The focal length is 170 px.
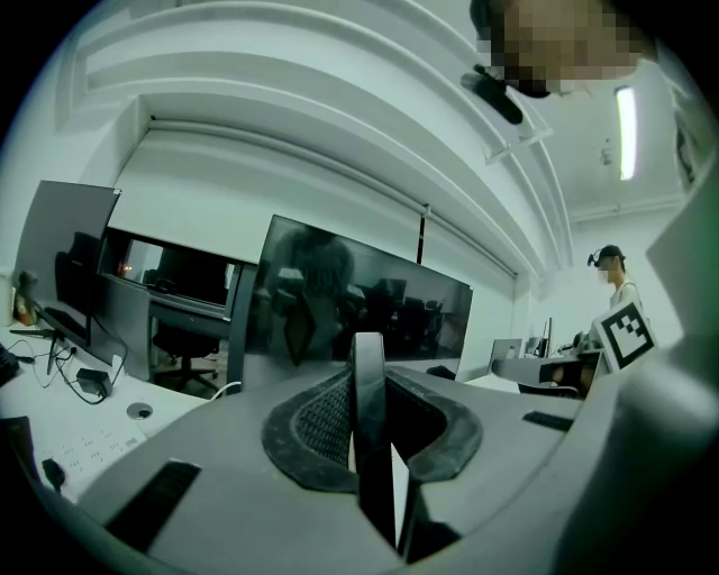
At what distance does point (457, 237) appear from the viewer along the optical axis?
1173 millimetres

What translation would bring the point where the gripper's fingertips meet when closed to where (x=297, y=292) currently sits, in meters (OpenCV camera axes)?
(-0.122, -0.042, 0.173)

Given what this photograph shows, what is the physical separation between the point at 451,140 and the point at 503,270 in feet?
4.96

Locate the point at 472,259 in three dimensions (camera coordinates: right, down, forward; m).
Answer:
(0.908, -0.215, 1.255)

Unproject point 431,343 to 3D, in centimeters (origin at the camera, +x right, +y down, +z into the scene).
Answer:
(19.1, 15.9, 43.6)

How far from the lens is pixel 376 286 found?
353mm

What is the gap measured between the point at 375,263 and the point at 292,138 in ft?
2.61

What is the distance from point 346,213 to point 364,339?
0.80m

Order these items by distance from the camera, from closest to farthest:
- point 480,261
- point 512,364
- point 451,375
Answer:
point 512,364 < point 451,375 < point 480,261

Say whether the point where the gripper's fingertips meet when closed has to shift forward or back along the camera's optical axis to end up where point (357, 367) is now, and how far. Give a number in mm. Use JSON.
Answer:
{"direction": "back", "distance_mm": 26}

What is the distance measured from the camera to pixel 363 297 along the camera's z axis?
0.34m

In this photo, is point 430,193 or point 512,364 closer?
point 512,364

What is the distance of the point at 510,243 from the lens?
125.4cm

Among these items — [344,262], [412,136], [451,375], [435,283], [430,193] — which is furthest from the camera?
[430,193]

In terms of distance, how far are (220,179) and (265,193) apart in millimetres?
223

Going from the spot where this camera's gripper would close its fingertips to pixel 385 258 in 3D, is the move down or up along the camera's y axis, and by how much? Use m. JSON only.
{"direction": "up", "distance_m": 0.112}

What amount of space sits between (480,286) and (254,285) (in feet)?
5.26

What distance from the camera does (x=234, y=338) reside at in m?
0.59

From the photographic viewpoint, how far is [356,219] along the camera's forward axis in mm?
814

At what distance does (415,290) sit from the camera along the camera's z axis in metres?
0.40

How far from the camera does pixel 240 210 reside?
0.58 meters

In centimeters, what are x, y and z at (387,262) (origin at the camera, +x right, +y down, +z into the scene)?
(5.3, -5.2, 36.4)

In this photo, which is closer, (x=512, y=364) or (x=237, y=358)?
(x=512, y=364)

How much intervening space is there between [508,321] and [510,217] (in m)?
1.25

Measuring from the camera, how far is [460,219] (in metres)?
1.04

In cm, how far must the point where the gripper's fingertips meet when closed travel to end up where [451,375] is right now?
53.8

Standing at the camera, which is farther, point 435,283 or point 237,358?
point 237,358
